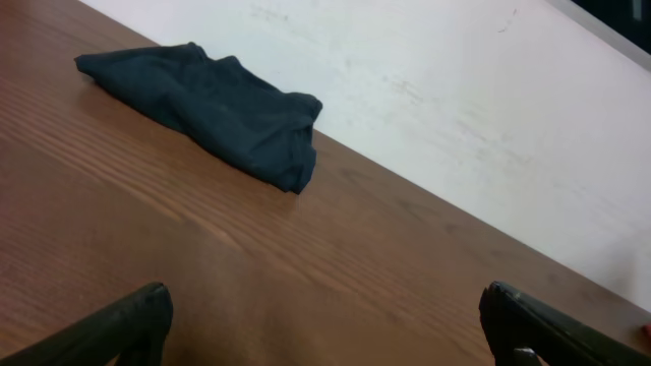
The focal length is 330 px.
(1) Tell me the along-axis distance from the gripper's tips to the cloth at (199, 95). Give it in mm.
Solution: The fingertips would draw level with the cloth at (199, 95) after a forward move of 335 mm.
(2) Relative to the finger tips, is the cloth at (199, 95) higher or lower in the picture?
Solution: In the picture, the cloth at (199, 95) appears higher than the finger tips.
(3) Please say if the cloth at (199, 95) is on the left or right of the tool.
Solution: From the hand's current position, the cloth at (199, 95) is to the left.
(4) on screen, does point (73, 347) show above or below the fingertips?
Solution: Point (73, 347) appears below the fingertips in the shot.
